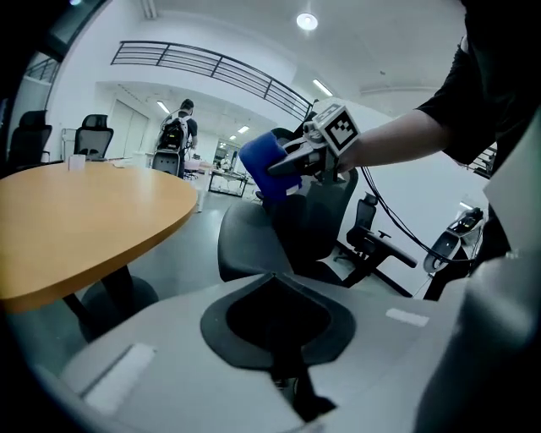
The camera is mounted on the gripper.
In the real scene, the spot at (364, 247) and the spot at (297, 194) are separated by 158 centimetres, point to point.
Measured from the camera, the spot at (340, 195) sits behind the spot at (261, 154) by 38 centimetres.
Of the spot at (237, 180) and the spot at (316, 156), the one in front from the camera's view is the spot at (316, 156).
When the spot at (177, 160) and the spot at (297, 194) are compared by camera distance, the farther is the spot at (177, 160).
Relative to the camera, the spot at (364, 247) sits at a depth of 148 centimetres.
